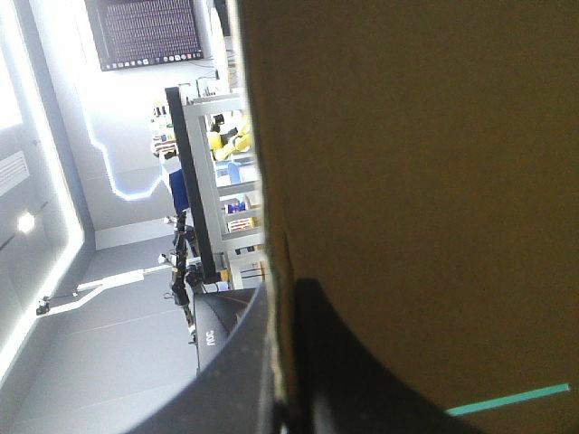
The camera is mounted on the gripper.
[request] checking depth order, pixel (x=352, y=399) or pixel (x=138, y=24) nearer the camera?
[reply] pixel (x=352, y=399)
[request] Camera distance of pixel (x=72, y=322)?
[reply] 3.94m
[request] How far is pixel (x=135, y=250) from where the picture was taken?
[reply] 4.97m
